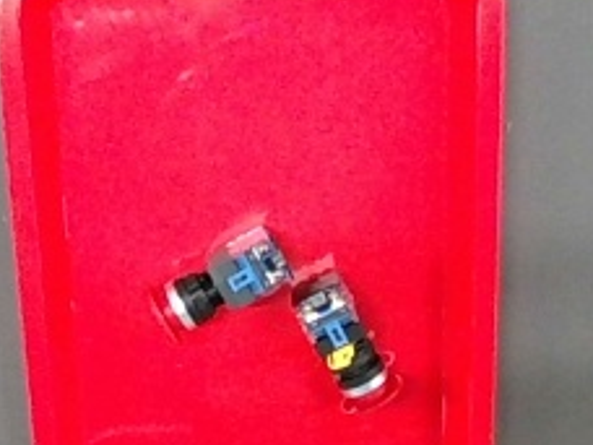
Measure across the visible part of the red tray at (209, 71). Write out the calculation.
Real size ≈ 26.9 cm
Edge pixels: (13, 243), (504, 228)
Size in the image = √((504 - 13)² + (243 - 228)²) = 491 px
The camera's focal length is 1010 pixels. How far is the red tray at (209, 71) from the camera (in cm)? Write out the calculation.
Distance = focal length · real size / size in the image = 1010 · 26.9 / 491 = 55.3 cm
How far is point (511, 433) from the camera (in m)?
0.606
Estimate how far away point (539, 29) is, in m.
0.549
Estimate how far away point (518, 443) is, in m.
0.607
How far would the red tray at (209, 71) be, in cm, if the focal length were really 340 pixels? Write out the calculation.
Distance = focal length · real size / size in the image = 340 · 26.9 / 491 = 18.6 cm
